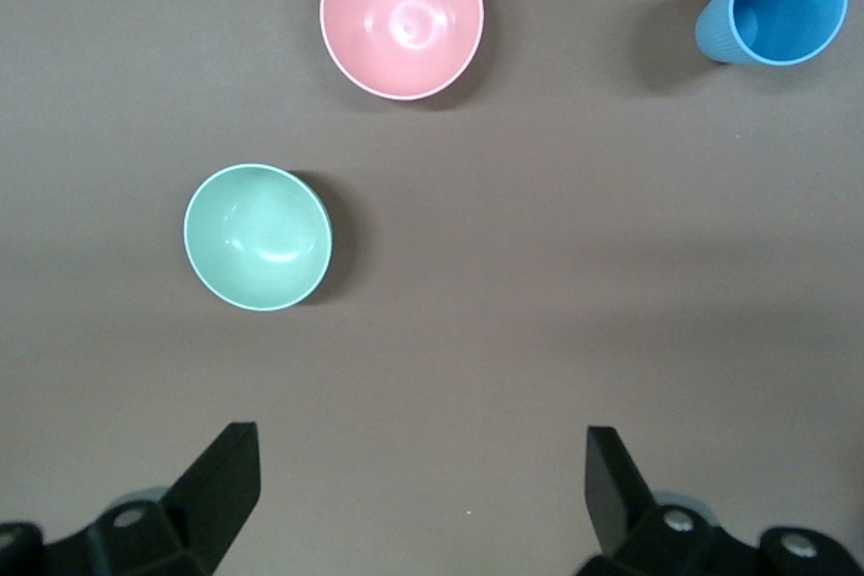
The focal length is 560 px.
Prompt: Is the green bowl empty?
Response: Yes, the green bowl is empty.

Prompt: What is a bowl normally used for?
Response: A bowl is normally used for holding food, such as soup or cereal.

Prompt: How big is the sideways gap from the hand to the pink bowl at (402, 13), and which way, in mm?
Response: left: 41 millimeters

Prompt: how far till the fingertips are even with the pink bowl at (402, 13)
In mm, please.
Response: ~360 millimeters

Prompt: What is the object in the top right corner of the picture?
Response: It is a blue cup.

